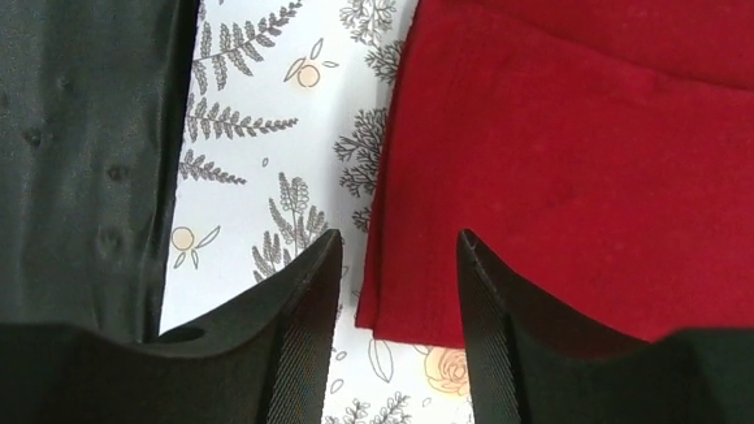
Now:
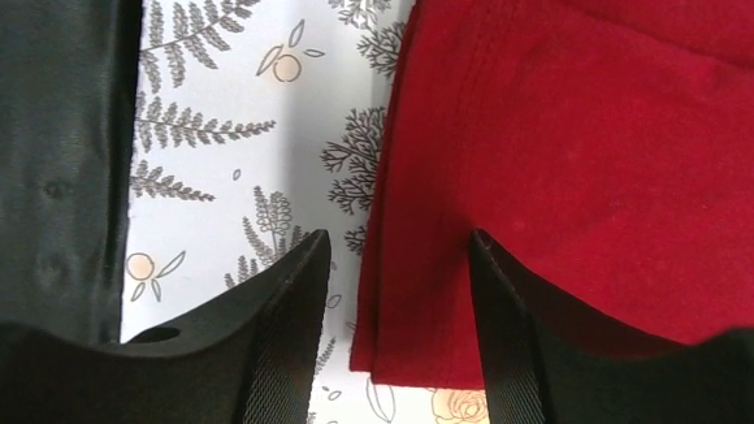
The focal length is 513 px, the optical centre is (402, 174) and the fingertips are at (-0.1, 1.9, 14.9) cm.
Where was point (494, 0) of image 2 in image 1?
[473, 22]
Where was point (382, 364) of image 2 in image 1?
[383, 323]
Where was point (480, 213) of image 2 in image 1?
[465, 197]
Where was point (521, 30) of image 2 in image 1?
[495, 46]
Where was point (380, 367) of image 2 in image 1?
[381, 325]
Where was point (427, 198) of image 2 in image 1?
[420, 182]
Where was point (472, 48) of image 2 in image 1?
[456, 60]
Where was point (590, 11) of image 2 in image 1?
[550, 31]
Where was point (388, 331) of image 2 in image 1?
[388, 295]
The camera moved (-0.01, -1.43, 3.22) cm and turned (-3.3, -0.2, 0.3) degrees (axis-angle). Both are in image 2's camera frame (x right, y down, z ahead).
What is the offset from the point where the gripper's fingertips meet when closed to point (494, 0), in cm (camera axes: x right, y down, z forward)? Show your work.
Match in image 1: (473, 22)
Lens distortion: small
Without the rotation = (473, 22) rotated by (3.3, 0.2, -0.3) degrees = (475, -11)
Parallax in x = 475 − 494 = -19 px
Pixels from centre = 475 − 402 = 73 px
Depth = (focal length × move right − pixels from centre × move ahead) / parallax = (513 × (-0.01) − 73 × 3.22) / (-19) = (-5.13 − 235.06) / (-19) = -240.19 / (-19) = 12.6 cm
Right of the camera = (x − centre x) × depth / focal length = (494 − 402) × 12.6 / 513 = 2.3 cm
Down from the camera = (y − centre y) × depth / focal length = (0 − 174) × 12.6 / 513 = -4.3 cm
From the fingertips = (right, down, depth) − fingertips = (2.3, -4.3, 12.6) − (-0.1, 1.9, 14.9) = (2.4, -6.2, -2.3) cm
Would the fingertips close on that exact spot? no
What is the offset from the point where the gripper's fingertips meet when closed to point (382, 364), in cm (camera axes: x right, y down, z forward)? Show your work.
Match in image 1: (383, 323)
Lens distortion: small
Without the rotation = (383, 323) rotated by (3.3, 0.2, -0.3) degrees = (386, 292)
Parallax in y = 292 − 364 = -72 px
Pixels from centre = 292 − 174 = 118 px
Depth = (focal length × move down − pixels from centre × move ahead) / parallax = (513 × (-1.43) − 118 × 3.22) / (-72) = (-733.59 − 379.96) / (-72) = -1113.55 / (-72) = 15.5 cm
Right of the camera = (x − centre x) × depth / focal length = (382 − 402) × 15.5 / 513 = -0.6 cm
Down from the camera = (y − centre y) × depth / focal length = (364 − 174) × 15.5 / 513 = 5.7 cm
From the fingertips = (right, down, depth) − fingertips = (-0.6, 5.7, 15.5) − (-0.1, 1.9, 14.9) = (-0.5, 3.8, 0.6) cm
Would the fingertips close on that exact spot? no
